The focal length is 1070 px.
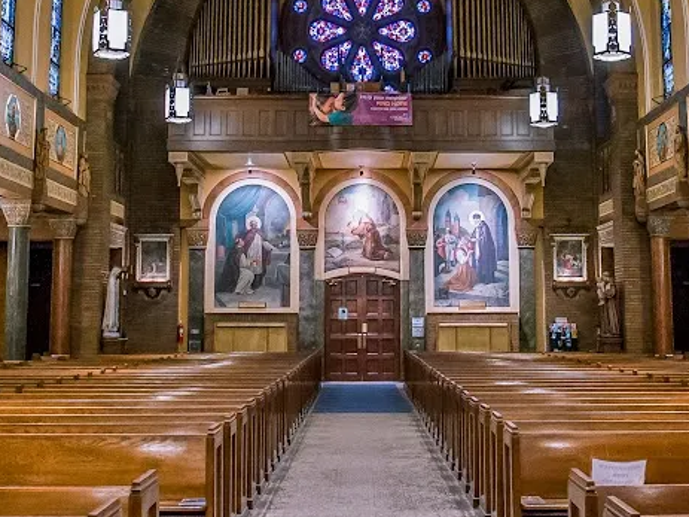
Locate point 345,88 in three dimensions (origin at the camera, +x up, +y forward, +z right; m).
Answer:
(3.69, 22.92, 0.03)

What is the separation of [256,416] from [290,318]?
52.7 ft

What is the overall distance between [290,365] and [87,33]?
8.67 metres

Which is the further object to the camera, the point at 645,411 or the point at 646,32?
the point at 646,32

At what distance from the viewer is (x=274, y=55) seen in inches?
1009

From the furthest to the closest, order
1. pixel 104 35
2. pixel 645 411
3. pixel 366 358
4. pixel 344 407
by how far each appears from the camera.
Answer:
pixel 366 358 → pixel 344 407 → pixel 104 35 → pixel 645 411

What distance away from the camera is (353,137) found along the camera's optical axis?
75.3 ft

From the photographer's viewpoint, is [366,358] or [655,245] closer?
[655,245]

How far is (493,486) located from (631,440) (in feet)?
6.55

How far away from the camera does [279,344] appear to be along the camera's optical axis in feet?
83.8

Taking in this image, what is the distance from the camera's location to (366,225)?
25919 mm

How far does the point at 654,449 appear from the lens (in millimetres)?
6157

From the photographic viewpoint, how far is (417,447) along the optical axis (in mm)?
13396

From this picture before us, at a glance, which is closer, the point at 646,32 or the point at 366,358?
the point at 646,32

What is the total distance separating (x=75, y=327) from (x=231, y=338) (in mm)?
4469

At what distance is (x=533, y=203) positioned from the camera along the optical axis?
986 inches

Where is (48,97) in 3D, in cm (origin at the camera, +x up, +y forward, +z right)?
(298, 1960, -544)

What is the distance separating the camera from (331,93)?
2246cm

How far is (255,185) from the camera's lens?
25864 millimetres

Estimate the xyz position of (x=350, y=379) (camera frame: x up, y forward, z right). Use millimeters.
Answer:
(-2816, 26169, 154)

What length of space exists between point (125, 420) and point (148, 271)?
17.7 metres

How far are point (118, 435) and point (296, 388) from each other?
30.6 ft

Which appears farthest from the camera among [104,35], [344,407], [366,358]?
[366,358]
